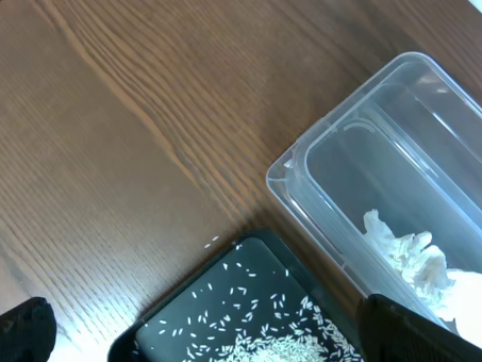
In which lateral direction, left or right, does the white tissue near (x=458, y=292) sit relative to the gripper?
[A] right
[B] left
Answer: A
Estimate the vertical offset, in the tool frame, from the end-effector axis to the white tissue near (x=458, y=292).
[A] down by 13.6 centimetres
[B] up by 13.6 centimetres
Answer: A
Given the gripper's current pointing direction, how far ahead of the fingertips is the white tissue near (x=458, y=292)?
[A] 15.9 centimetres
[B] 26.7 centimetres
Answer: A
